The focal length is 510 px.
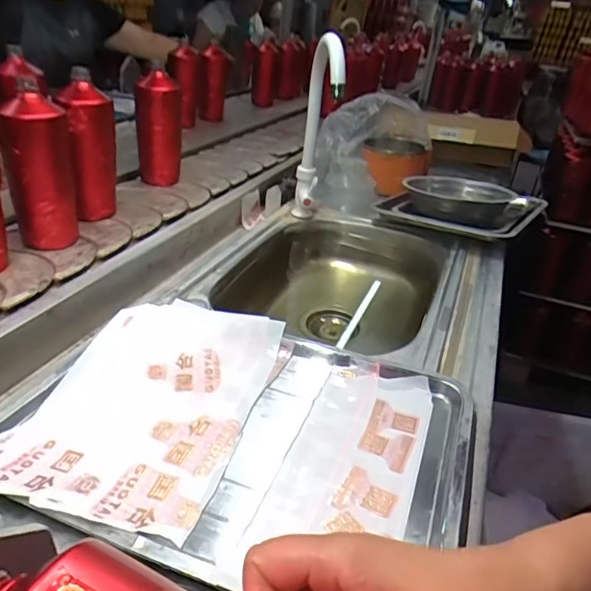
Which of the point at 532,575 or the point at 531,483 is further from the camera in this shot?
the point at 531,483

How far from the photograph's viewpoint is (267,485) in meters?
0.412

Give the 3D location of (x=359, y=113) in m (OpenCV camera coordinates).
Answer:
(0.137, -0.392, 1.098)

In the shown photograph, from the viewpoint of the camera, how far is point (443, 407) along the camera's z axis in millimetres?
505

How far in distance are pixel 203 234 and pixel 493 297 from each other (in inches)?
17.98

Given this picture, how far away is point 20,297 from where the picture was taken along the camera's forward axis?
0.582 metres

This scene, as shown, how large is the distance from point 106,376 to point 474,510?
35.7 cm

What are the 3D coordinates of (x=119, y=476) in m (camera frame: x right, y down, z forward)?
(-0.141, 0.144, 0.408)

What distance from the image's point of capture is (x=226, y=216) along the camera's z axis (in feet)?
2.933

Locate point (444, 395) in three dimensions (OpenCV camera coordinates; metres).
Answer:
(0.151, 0.101, 0.516)

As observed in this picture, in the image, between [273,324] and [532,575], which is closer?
[532,575]

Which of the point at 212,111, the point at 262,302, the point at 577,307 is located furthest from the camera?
the point at 577,307

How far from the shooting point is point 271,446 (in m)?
0.447

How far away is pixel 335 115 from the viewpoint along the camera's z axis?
1096 millimetres

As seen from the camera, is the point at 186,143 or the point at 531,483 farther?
the point at 186,143

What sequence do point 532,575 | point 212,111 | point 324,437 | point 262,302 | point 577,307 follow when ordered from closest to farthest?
point 532,575
point 324,437
point 262,302
point 212,111
point 577,307

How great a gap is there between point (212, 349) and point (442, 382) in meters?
0.248

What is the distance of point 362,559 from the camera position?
0.727 feet

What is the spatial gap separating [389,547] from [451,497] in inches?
7.26

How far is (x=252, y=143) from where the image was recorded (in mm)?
1217

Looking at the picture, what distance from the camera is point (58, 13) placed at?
1.619 metres

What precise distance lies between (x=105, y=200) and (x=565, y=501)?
121.8cm

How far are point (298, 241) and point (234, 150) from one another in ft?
1.101
